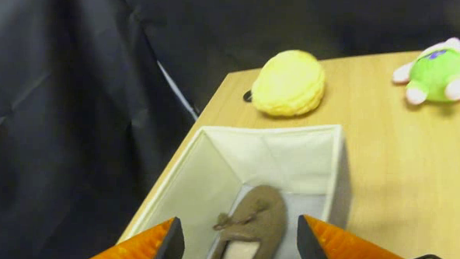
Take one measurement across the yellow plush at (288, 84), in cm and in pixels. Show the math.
Physical size ≈ 15.3 cm
Edge pixels: (252, 84), (325, 84)
Size in pixels = 325 − 252 = 73 px
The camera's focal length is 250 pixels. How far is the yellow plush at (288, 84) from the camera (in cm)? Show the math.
Depth = focal length × physical size ÷ size in pixels = 250 × 15.3 ÷ 73 = 52.4 cm
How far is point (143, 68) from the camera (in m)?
0.895
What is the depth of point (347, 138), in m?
0.442
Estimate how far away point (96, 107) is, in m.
0.807
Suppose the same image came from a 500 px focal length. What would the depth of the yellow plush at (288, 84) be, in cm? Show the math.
Depth = focal length × physical size ÷ size in pixels = 500 × 15.3 ÷ 73 = 104.8 cm
